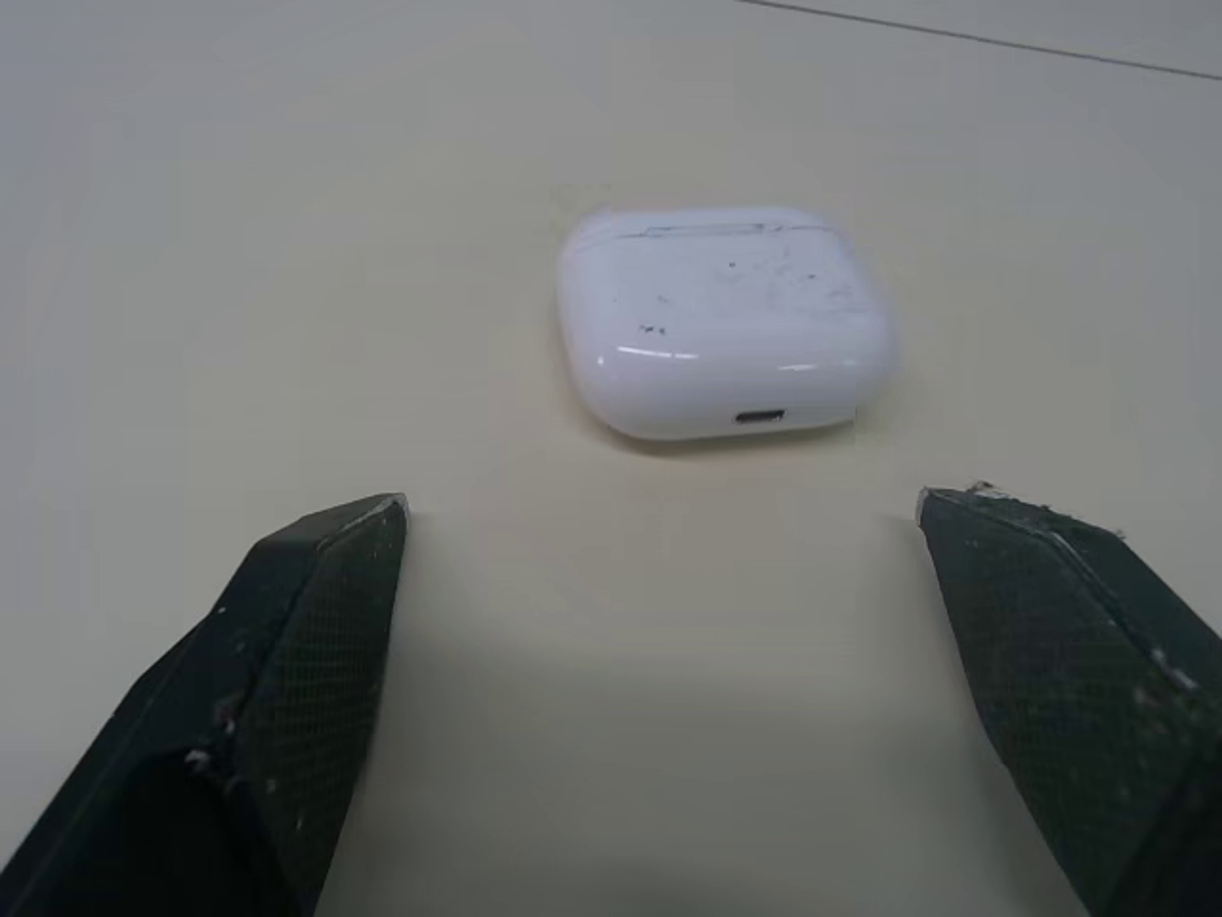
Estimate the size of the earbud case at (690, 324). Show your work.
Real span ≈ 4.8 cm
Edge pixels: (563, 330), (889, 315)
Span in the image = √((889 - 563)² + (330 - 315)²) = 326 px
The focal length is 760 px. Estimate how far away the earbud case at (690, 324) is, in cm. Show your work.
Distance = focal length · real span / span in the image = 760 · 4.8 / 326 = 11.2 cm
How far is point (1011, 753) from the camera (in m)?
0.08
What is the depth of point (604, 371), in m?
0.11
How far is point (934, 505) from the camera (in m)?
0.09
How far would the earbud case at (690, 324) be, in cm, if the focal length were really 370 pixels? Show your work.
Distance = focal length · real span / span in the image = 370 · 4.8 / 326 = 5.4 cm
